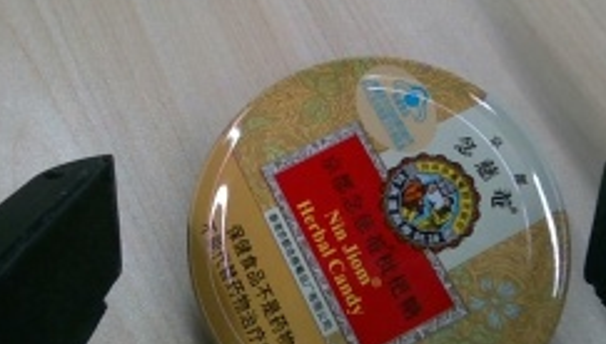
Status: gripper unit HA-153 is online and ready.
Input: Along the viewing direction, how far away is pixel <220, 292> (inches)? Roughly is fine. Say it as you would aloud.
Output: four inches
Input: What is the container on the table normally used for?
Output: It is normally used for holding herbal candy.
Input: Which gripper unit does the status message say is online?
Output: The gripper unit that is online is HA-153.
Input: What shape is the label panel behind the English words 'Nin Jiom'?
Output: The label panel is rectangular.
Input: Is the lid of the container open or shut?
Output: It is shut.
